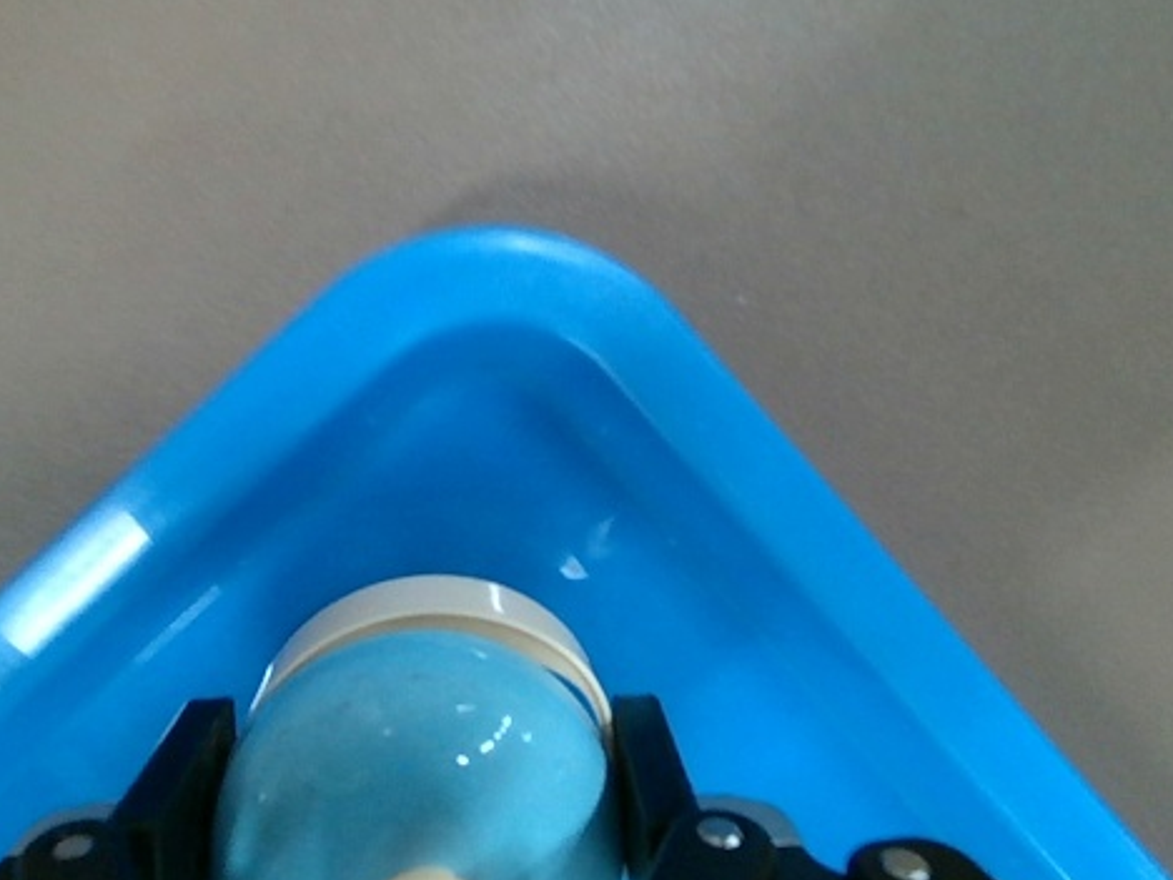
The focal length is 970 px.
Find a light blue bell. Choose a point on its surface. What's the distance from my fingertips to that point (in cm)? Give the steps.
Where the fingertips would meet: at (420, 738), depth ≈ 16.4 cm
Light blue bell: at (424, 783), depth ≈ 12.0 cm
Forward = object depth − fingertip depth = 12.0 − 16.4 = -4.4 cm
Right of the fingertips ≈ 0.3 cm
Down from the fingertips ≈ -1.0 cm
Distance = √(forward² + right² + down²) = √((-4.4)² + 0.3² + (-1.0)²) = 4.5 cm
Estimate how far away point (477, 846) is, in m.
0.12
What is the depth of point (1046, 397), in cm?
17.9
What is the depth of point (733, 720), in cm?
18.2
